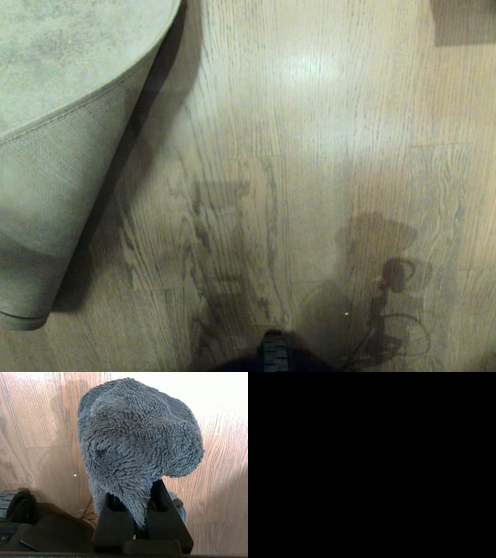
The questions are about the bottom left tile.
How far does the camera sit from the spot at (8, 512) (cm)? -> 41.4 cm
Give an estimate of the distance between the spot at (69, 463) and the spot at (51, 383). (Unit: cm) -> 21.2 cm
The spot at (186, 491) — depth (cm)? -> 53.2 cm
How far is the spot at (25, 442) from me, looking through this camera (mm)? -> 454 mm
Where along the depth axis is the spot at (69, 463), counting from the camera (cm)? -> 48.2 cm
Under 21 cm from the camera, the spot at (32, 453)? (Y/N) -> N
